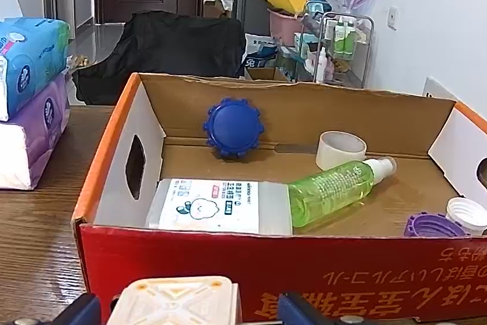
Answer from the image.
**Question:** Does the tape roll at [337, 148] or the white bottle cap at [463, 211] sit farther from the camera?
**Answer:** The tape roll is further.

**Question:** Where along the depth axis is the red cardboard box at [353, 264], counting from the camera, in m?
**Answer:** The camera is 0.200 m from the red cardboard box at [353, 264].

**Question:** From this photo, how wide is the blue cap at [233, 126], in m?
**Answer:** About 0.052 m, judging by the image.

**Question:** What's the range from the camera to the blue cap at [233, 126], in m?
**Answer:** Roughly 0.373 m from the viewpoint.

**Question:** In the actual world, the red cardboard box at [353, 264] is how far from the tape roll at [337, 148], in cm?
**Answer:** ~22.0 cm

